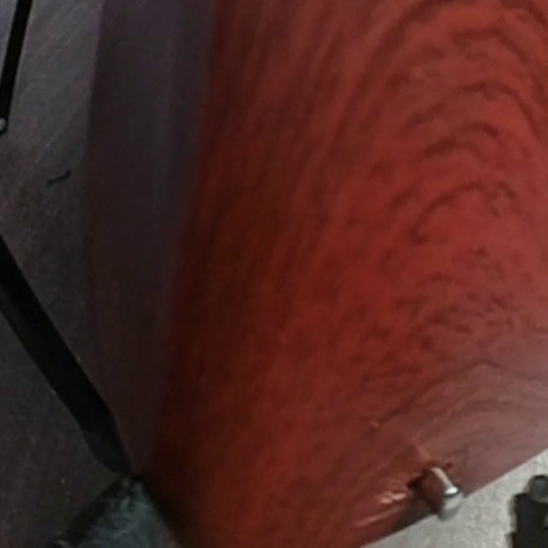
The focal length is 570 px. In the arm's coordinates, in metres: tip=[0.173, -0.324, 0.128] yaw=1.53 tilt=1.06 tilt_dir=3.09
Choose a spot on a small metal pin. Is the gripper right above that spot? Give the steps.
Small metal pin: pixel (437, 486)
Spot straight below the gripper: (335, 510)
Offset right in the picture ≈ 0.019 m
Offset up in the picture ≈ 0.004 m
Picture right, in the arm's axes = (cos(yaw), sin(yaw)) = (cos(1.53), sin(1.53)) = (0.041, 0.999)
Picture up, in the arm's axes = (-sin(yaw), cos(yaw)) = (-0.999, 0.041)
Move = offset right * picture right + offset up * picture up = 0.019 * (0.041, 0.999) + 0.004 * (-0.999, 0.041) = (-0.003, 0.019) m
New position = tip + move = (0.173, -0.324) + (-0.003, 0.019) = (0.170, -0.305) m
Length of the move = sqrt((-0.003)^2 + 0.019^2) = 0.019 m
Lined up (within 0.02 m)? 0.019 < 0.02, so yes
